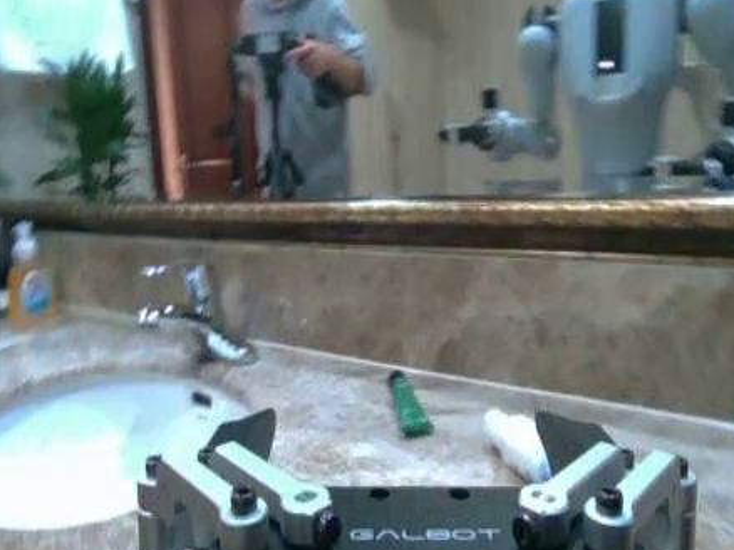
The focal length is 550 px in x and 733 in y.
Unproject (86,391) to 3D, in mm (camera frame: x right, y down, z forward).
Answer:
(-433, 134, 853)

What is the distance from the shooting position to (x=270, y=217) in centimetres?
85.2

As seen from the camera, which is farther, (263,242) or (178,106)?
(178,106)

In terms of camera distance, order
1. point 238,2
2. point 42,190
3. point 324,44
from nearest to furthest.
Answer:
point 42,190
point 324,44
point 238,2

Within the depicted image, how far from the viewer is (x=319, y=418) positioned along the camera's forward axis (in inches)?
26.01

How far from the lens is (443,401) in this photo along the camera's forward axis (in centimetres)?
66.5

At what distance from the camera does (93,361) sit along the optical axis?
3.018 feet

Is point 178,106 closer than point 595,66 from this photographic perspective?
No

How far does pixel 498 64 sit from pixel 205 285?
2.208 metres

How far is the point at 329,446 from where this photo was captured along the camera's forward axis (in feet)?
1.970

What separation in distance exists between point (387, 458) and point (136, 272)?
2.261 ft

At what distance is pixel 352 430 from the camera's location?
2.052 ft

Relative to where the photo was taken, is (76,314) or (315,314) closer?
(315,314)

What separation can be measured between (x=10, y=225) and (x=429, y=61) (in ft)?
6.480

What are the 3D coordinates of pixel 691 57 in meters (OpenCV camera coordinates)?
(0.748, -0.375, 1.225)

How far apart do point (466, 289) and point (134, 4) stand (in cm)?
143.2

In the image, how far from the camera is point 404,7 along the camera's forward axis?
2.534 metres

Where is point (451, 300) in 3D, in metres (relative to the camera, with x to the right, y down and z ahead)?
(0.109, 0.025, 0.709)

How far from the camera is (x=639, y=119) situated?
124.4 cm

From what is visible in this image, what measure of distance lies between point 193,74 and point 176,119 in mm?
185

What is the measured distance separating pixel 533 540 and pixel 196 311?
0.770 m

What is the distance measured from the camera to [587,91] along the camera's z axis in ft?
4.173

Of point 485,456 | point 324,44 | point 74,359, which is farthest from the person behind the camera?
point 324,44
